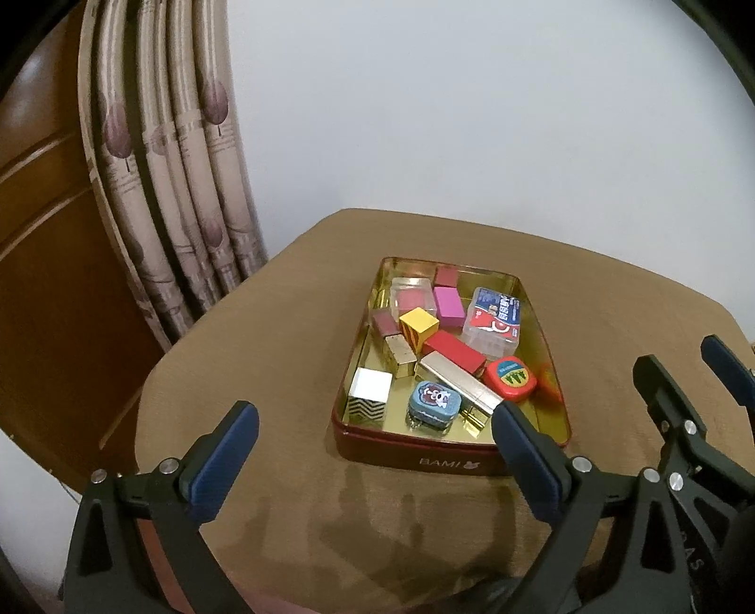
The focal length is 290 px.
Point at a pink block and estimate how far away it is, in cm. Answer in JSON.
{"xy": [448, 306], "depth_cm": 33.4}
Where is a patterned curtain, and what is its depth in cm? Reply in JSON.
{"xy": [180, 189], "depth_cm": 57.0}
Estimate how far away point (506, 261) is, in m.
0.465
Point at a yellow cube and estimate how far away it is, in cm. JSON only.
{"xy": [419, 322], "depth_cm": 28.6}
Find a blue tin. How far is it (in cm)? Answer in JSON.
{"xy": [433, 400], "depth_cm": 21.8}
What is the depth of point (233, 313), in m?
0.343
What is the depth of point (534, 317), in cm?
27.3
